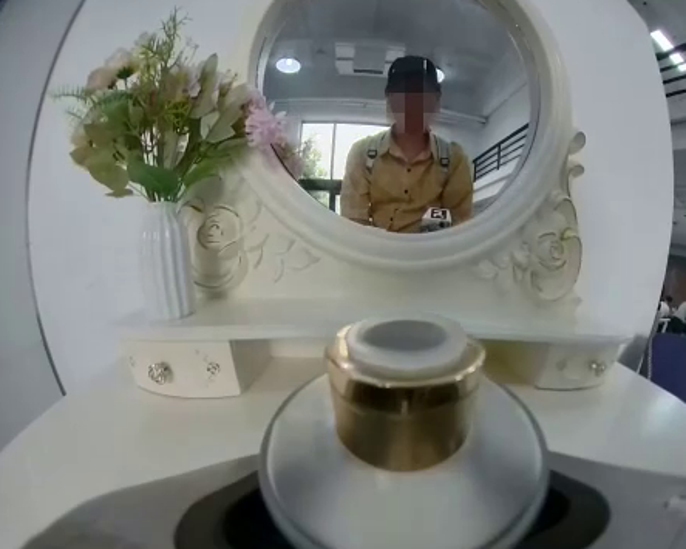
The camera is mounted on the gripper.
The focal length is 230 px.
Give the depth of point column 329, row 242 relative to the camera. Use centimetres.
31.8 cm.
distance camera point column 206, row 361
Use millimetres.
231 mm.
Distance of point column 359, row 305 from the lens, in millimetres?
312 mm.
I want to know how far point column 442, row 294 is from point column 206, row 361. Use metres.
0.315 m.
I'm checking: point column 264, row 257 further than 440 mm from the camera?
No.
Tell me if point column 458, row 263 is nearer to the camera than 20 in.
Yes.
